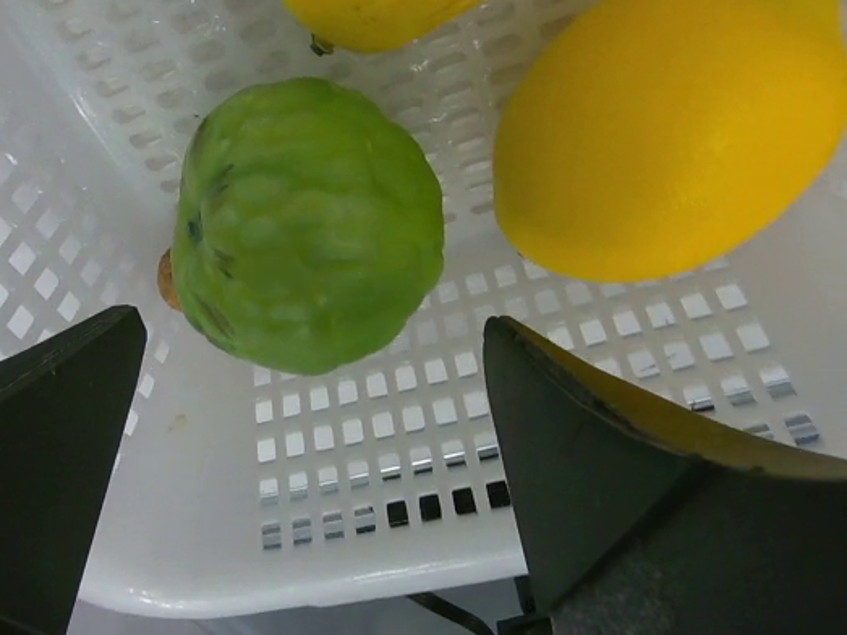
If a conveyor moved the lemon sideways until it reached the gripper, would it carry the lemon right or left in the camera image?

left

If the gripper drifted off the green fruit seen at (306, 224) and ended up over the lemon, which way did it drift, left or right?

right

With y measured upward from the image's bottom edge, is the y of the lemon less than the y of the green fruit seen at (306, 224)?

no

